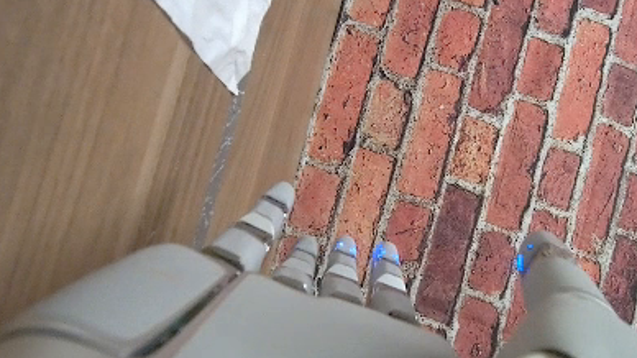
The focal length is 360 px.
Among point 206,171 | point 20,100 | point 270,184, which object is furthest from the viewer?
point 270,184

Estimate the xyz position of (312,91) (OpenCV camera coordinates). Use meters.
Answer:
(-0.003, -0.109, 0.516)

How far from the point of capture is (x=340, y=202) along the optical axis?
21.04 inches

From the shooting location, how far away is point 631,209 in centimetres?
48.9

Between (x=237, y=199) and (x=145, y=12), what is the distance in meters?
0.178

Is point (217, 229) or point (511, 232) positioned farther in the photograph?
point (511, 232)

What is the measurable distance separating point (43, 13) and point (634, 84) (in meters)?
0.699

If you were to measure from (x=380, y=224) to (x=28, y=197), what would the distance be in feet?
1.412

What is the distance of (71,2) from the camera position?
0.142 meters

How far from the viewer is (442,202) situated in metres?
0.519

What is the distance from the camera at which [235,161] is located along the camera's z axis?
31.1cm

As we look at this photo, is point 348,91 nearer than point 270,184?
No

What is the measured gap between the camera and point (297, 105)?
0.457 meters

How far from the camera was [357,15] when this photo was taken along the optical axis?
566 mm

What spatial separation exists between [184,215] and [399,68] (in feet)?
1.329

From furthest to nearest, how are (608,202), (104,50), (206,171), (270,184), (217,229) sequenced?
1. (608,202)
2. (270,184)
3. (217,229)
4. (206,171)
5. (104,50)

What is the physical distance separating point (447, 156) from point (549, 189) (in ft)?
0.536

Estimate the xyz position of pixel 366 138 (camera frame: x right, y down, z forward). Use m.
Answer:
(0.075, -0.054, 0.541)

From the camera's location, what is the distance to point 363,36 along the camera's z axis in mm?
560

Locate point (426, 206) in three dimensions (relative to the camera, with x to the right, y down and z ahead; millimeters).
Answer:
(162, 37, 522)

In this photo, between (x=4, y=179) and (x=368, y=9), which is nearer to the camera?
(x=4, y=179)

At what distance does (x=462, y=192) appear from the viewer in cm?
51.7

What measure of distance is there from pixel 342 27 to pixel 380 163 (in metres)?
0.197
